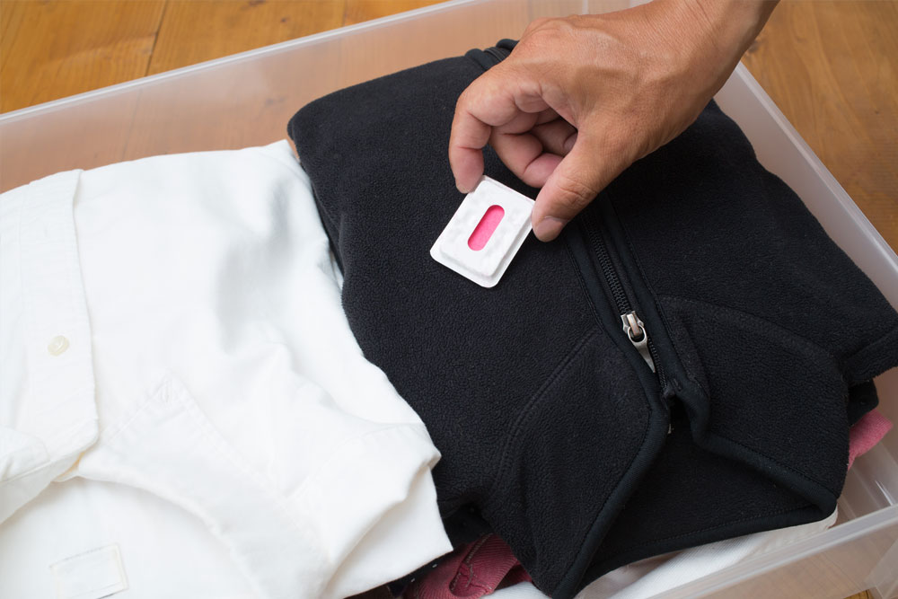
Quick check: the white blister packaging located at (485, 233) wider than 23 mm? yes
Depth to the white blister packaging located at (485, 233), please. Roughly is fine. 59 cm
